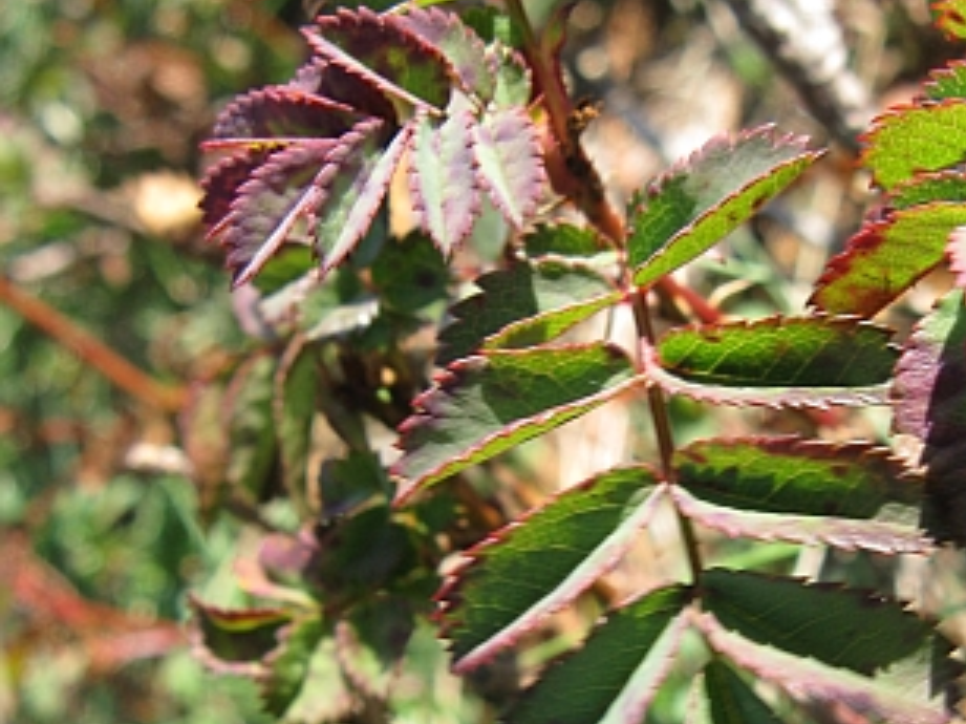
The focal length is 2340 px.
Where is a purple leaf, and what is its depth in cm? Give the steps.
Location: (948, 420)
Endpoints: (939, 303), (961, 546)
Span in pixels = √((961 − 939)² + (546 − 303)²) = 244 px
Actual span ≈ 1.7 cm
Distance from the camera = focal length × actual span ÷ span in pixels = 2340 × 1.7 ÷ 244 = 16.3 cm
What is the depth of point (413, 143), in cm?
16.6
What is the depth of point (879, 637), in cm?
16.5
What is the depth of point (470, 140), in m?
0.163
